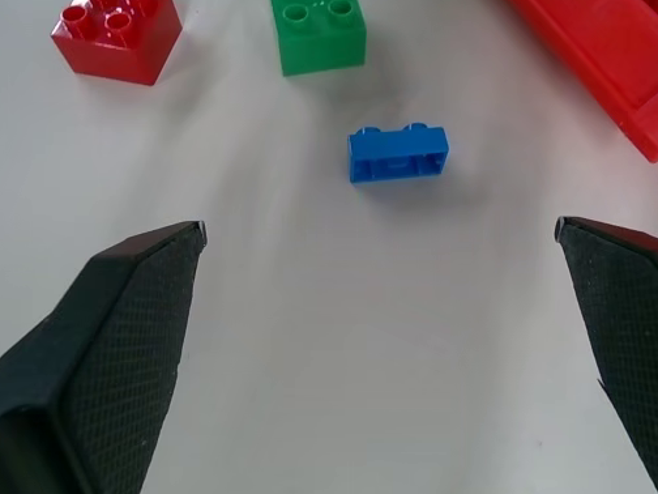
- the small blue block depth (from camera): 17 cm.
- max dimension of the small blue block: 3 cm.
